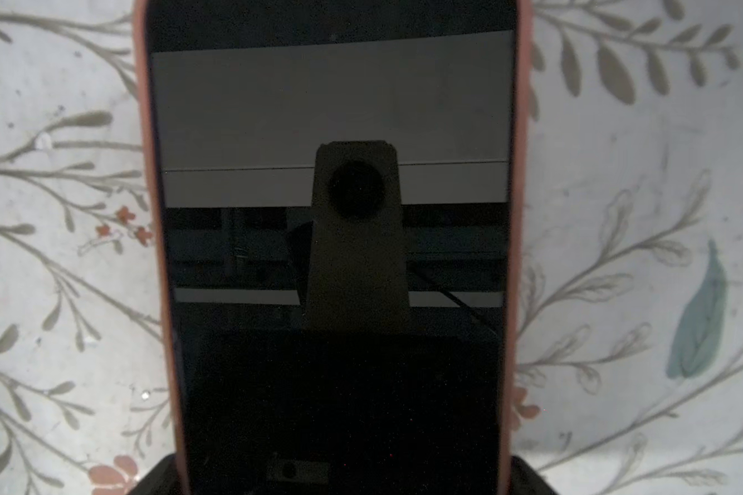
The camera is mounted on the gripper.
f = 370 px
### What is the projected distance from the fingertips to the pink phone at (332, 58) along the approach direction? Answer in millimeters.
About 23 millimeters.

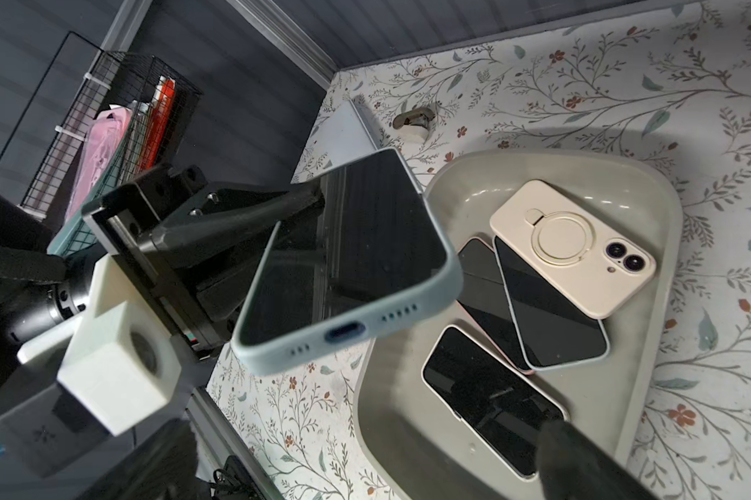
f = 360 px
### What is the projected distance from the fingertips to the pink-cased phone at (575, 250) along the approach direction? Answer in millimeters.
About 254 millimeters.

